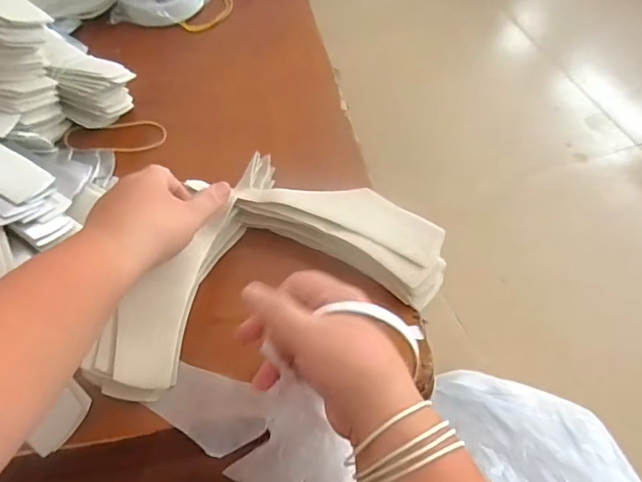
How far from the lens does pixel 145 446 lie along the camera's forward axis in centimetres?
66.6

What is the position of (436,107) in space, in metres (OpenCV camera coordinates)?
(0.321, -0.372, 1.482)

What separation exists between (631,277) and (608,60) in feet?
4.327

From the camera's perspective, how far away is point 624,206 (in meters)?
1.118

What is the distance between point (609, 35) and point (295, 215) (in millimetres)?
2017

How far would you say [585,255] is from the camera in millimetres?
1100

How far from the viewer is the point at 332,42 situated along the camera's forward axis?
1777 mm

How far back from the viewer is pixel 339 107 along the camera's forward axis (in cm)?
56.9

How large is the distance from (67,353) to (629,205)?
1139mm

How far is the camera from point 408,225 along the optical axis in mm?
459

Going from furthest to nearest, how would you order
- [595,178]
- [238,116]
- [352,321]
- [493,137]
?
[493,137] → [595,178] → [238,116] → [352,321]

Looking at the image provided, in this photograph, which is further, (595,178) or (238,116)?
(595,178)

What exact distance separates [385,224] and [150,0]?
41.8 centimetres

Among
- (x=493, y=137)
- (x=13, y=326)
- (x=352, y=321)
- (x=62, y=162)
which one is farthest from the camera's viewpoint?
(x=493, y=137)

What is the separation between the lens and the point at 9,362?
25.8 centimetres

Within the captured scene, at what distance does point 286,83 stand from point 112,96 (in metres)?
0.191

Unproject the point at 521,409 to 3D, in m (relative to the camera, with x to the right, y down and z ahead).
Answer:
(0.241, 0.203, 0.649)

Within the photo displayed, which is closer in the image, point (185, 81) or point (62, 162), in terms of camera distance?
point (62, 162)

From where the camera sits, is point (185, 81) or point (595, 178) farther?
point (595, 178)

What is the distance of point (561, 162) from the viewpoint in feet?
3.775

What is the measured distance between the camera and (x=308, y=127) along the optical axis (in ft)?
1.820

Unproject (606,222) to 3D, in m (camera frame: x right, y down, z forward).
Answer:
(0.581, -0.037, 1.109)

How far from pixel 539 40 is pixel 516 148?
1.083 meters
